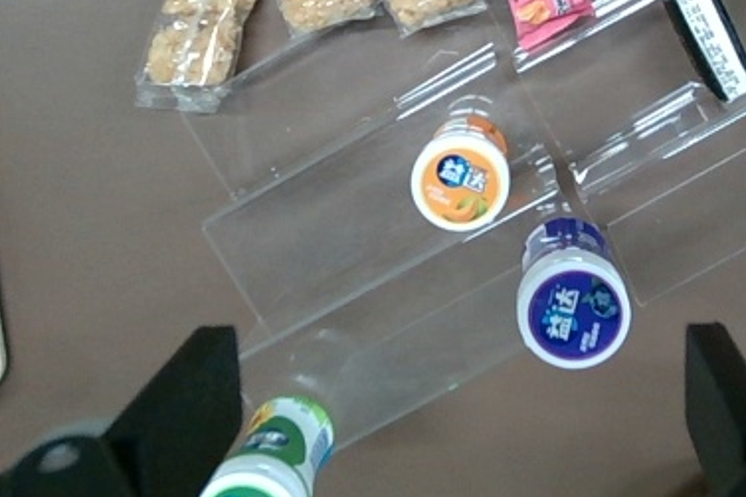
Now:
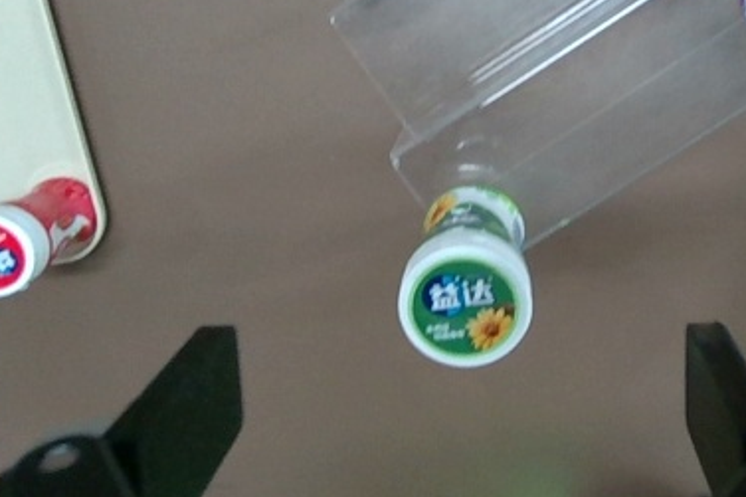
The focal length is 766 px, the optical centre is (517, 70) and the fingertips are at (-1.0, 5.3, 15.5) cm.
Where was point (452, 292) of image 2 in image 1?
out of view
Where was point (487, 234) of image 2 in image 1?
[275, 461]
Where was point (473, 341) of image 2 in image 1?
out of view
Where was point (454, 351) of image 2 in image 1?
out of view
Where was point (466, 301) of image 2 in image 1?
out of view
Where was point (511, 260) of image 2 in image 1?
[289, 487]
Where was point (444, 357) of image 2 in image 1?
out of view
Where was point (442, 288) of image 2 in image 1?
out of view
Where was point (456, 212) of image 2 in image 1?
[265, 428]
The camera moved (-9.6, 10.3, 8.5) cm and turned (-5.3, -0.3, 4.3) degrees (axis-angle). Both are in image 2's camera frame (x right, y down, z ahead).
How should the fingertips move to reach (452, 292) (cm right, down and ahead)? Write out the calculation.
In image 1: out of view, so can't triangulate
Depth ~ 30.9 cm
Right of the camera = (x - centre x) * depth / focal length = (452 - 517) * 30.9 / 766 = -2.6 cm
Down from the camera = (y - centre y) * depth / focal length = (292 - 70) * 30.9 / 766 = 9.0 cm
From the fingertips = (right, down, depth) - fingertips = (-2.6, 9.0, 30.9) - (-1.0, 5.3, 15.5) = (-1.6, 3.7, 15.4) cm
Would closing now pinch that exact spot? no
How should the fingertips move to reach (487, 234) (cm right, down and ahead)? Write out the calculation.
In image 1: (275, 461)
Lens distortion: small
Corrected for the turn = (275, 461) rotated by (5.3, 0.3, -4.3) degrees = (316, 391)
Shift in x = 316 - 487 = -171 px
Pixels from centre = 316 - 517 = -201 px
Depth = (focal length * move right - pixels from centre * move ahead) / shift = (766 * (-9.6) - (-201) * 8.5) / (-171) = (-7353.6 - (-1708.5)) / (-171) = -5645.1 / (-171) = 33.0 cm
Right of the camera = (x - centre x) * depth / focal length = (487 - 517) * 33.0 / 766 = -1.3 cm
Down from the camera = (y - centre y) * depth / focal length = (234 - 70) * 33.0 / 766 = 7.1 cm
From the fingertips = (right, down, depth) - fingertips = (-1.3, 7.1, 33.0) - (-1.0, 5.3, 15.5) = (-0.3, 1.8, 17.5) cm
Would closing now pinch that exact spot? no
